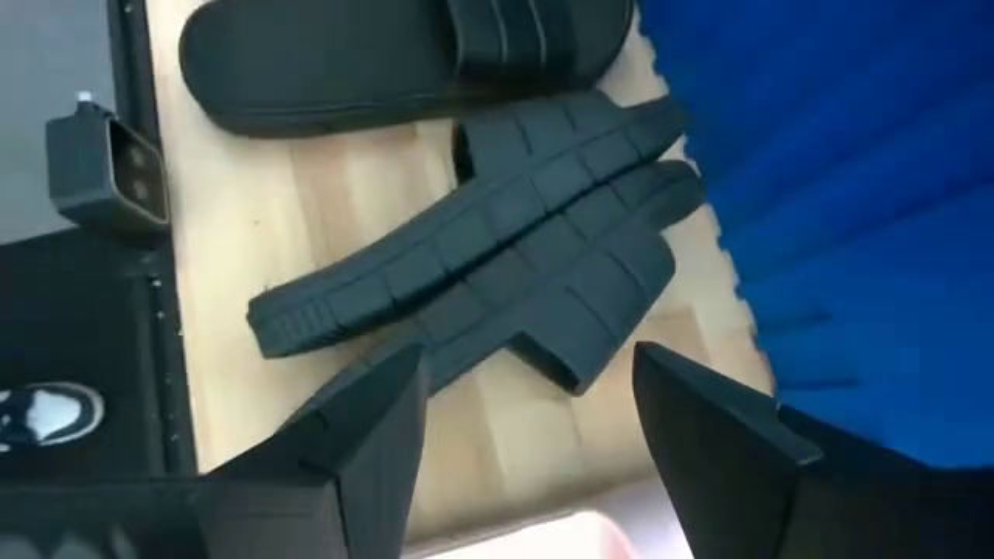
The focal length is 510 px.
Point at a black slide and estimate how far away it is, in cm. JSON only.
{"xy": [302, 67], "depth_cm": 27.2}
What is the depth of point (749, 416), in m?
0.07
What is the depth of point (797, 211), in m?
0.25
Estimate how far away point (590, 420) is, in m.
0.27
